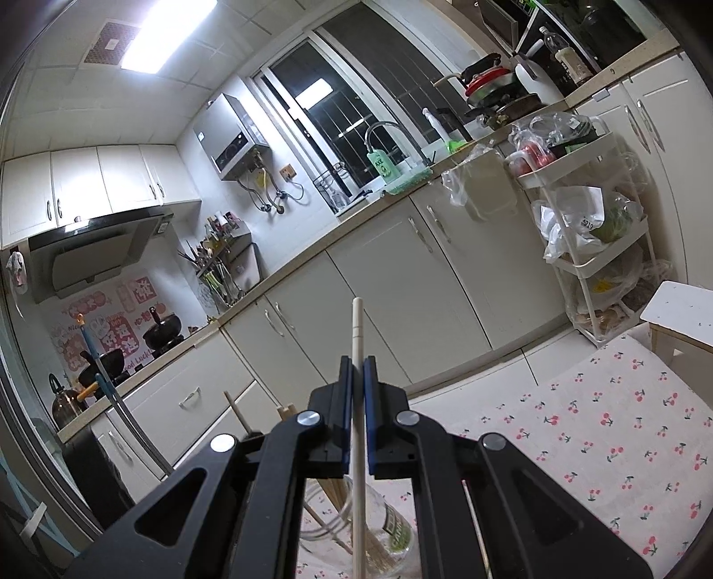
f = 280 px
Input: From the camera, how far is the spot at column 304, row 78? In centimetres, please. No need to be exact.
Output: 141 cm, roughly.
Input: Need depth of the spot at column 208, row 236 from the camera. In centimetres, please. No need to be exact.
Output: That's 172 cm.
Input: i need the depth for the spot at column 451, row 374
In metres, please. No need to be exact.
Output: Estimated at 1.08 m.
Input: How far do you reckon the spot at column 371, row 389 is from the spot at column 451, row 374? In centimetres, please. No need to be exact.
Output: Roughly 110 cm in a straight line.
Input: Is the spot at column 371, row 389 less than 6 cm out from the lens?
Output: Nope
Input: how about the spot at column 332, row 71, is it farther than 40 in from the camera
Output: Yep
